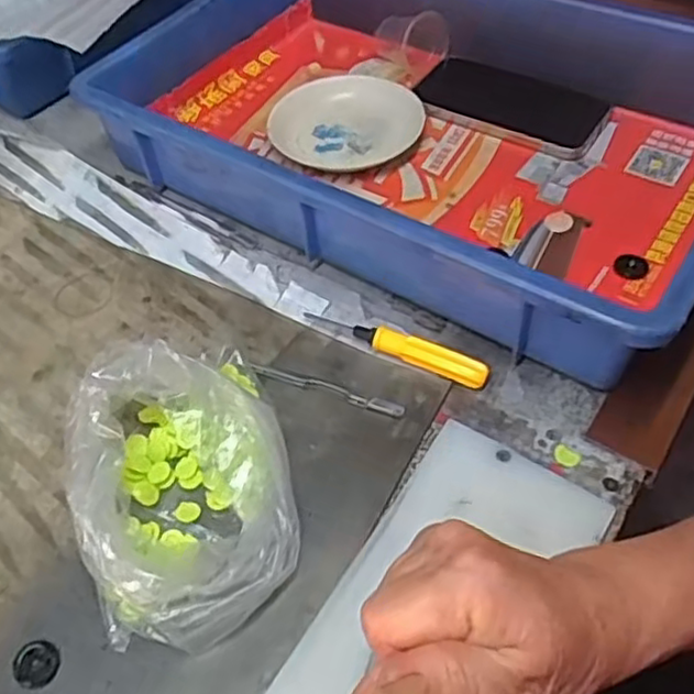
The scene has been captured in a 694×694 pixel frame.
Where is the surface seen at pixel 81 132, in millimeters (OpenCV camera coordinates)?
(-225, -183, 608)

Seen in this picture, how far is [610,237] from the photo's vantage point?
49.8 cm

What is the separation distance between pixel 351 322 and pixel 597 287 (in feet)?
0.503

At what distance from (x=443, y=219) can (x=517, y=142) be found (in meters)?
0.094

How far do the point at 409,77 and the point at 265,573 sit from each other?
42.6 cm

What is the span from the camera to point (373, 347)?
450mm

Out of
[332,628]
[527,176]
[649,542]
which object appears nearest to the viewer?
[649,542]

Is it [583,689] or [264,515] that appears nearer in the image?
[583,689]

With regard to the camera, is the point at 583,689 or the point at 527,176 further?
the point at 527,176

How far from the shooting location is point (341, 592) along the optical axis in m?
0.359

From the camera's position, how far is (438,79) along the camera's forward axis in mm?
634

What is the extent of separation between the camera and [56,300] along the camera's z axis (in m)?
0.484

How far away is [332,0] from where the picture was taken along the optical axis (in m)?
0.678

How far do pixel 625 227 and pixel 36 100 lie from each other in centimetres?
47.1

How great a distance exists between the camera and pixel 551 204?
51.4 cm

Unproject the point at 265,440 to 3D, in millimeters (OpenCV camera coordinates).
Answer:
(-44, 49, 398)

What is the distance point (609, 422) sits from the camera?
41.6 centimetres

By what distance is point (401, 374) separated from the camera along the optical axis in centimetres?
44.0

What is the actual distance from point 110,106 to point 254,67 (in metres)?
0.190

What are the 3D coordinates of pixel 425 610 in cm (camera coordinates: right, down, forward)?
(2.5, 8.7, 25.2)

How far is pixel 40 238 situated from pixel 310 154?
0.211 metres

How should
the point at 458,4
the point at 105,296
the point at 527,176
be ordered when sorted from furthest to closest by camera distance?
the point at 458,4
the point at 527,176
the point at 105,296

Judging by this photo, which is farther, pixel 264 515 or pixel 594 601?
pixel 264 515
